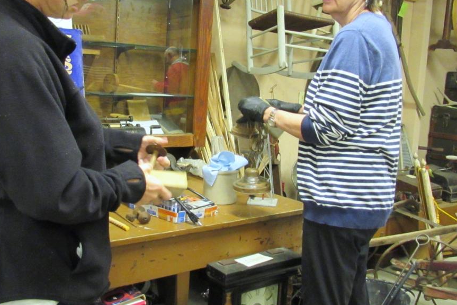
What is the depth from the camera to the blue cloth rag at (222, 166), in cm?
189.4
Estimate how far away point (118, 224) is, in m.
1.57
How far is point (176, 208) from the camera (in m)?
1.71
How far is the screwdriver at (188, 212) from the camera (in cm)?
166.2
